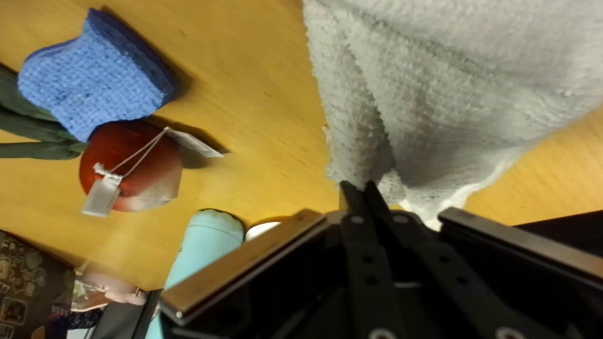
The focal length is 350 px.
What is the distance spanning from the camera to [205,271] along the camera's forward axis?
0.320 feet

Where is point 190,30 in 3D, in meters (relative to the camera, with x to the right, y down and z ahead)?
(-0.068, -0.085, 0.215)

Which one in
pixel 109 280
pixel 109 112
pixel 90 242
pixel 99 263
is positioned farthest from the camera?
pixel 109 280

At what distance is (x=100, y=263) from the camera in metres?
0.872

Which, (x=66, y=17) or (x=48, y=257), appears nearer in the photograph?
(x=66, y=17)

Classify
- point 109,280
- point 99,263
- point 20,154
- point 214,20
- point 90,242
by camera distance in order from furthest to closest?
1. point 109,280
2. point 99,263
3. point 90,242
4. point 20,154
5. point 214,20

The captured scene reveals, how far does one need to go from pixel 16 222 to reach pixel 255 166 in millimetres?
641

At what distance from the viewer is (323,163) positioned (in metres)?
0.311

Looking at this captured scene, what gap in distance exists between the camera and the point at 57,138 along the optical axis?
31.0 centimetres

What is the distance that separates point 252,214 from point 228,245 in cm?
4.7

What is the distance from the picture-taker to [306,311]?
86 mm

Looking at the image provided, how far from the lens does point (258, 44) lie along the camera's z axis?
8.47 inches

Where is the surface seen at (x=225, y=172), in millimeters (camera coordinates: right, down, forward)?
(-77, 3, 358)

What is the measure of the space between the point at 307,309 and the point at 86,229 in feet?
2.234

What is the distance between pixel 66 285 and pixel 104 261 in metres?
0.231

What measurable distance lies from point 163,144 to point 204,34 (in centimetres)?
11.4

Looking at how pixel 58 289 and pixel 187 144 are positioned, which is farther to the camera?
pixel 58 289

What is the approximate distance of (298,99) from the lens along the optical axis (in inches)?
9.78

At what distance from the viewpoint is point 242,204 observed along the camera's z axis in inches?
16.45

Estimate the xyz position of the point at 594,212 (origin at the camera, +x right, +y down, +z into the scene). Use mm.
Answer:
(240, 35, 292)

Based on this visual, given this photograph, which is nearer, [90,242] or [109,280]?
[90,242]

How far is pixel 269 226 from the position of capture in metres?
0.421
